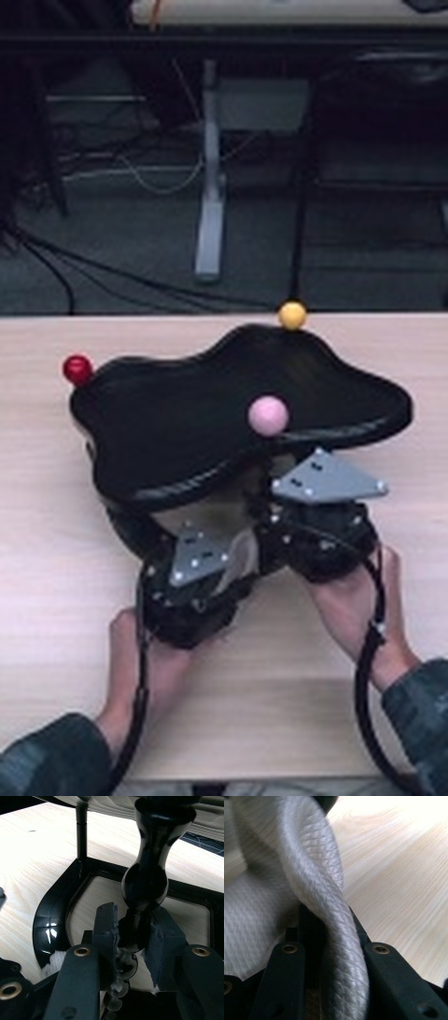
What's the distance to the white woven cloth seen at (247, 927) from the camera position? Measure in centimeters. 9.9 cm
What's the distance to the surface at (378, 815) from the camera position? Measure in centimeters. 25.0 cm
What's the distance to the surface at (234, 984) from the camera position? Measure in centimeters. 5.6 cm
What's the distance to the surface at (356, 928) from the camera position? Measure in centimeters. 8.4 cm
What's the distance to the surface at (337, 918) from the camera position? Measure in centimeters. 7.6 cm
